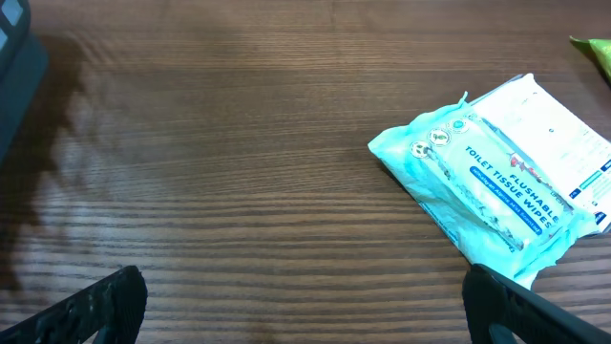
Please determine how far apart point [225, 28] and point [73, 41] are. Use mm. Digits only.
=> 135
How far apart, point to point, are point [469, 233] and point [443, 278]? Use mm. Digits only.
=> 33
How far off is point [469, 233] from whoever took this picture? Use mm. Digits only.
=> 187
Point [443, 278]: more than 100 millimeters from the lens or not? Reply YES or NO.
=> YES.
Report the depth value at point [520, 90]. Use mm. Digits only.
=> 239
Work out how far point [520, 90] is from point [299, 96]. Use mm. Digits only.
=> 174
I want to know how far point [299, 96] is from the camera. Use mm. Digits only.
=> 259
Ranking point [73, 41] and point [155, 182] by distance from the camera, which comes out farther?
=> point [73, 41]
